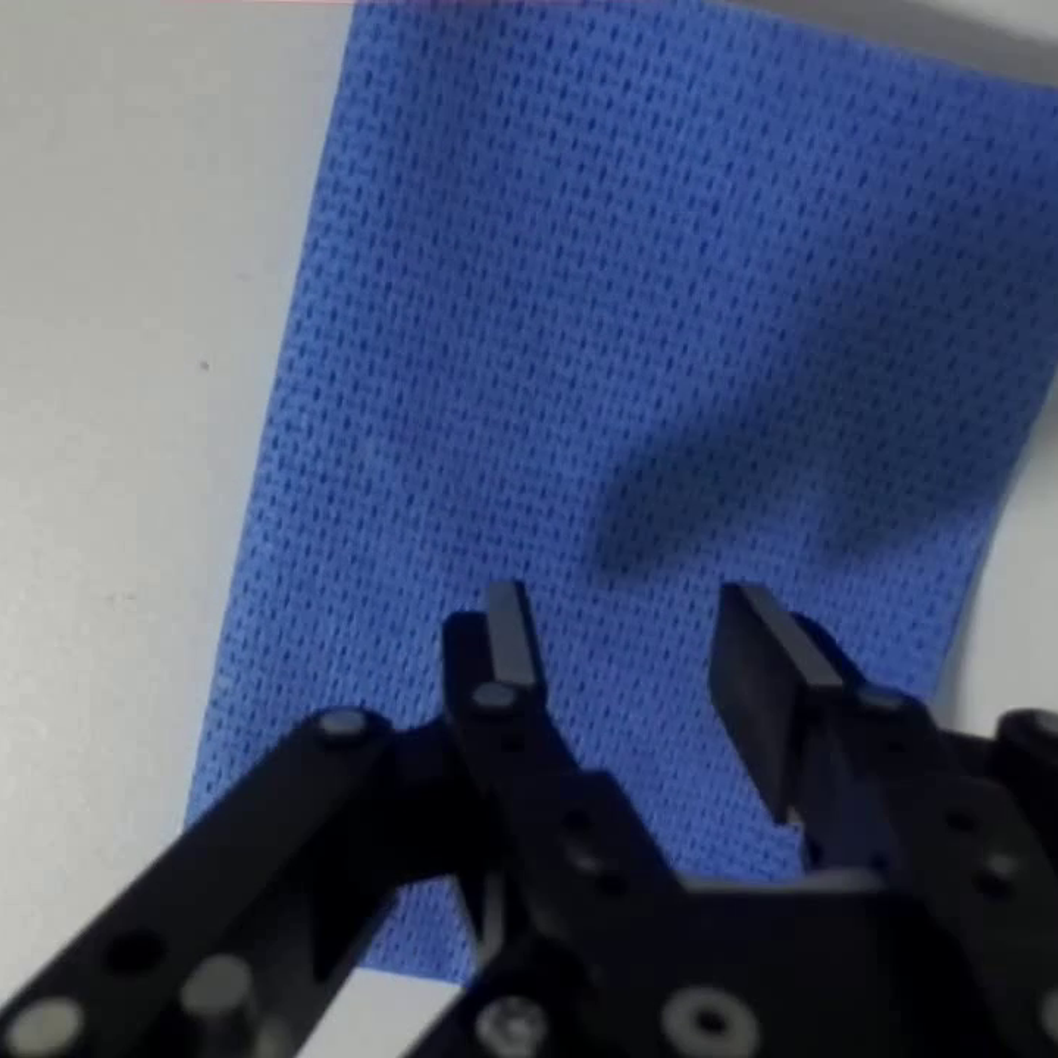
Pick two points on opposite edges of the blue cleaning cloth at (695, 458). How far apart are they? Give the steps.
Real size ≈ 13.3 cm
Endpoints: (278, 371), (991, 521)
Size in the image = √((991 - 278)² + (521 - 371)²) = 729 px
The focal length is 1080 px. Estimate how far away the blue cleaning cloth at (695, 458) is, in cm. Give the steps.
Distance from the camera = focal length · real size / size in the image = 1080 · 13.3 / 729 = 19.7 cm
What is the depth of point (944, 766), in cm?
11.8
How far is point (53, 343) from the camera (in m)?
0.20
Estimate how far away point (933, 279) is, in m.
0.19
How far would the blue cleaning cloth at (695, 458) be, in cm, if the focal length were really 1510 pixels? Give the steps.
Distance from the camera = focal length · real size / size in the image = 1510 · 13.3 / 729 = 27.5 cm
